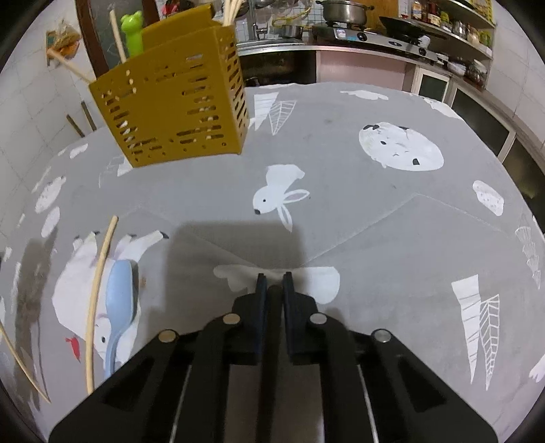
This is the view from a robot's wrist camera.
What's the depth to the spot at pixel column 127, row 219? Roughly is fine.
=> ~17 centimetres
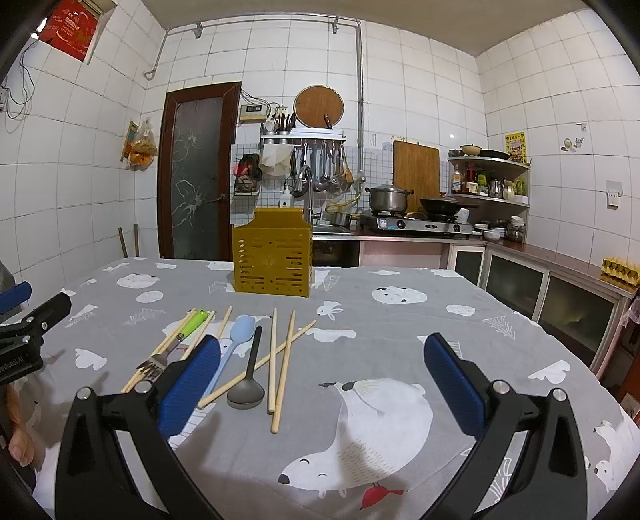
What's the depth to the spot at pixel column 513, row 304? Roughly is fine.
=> ~116 centimetres
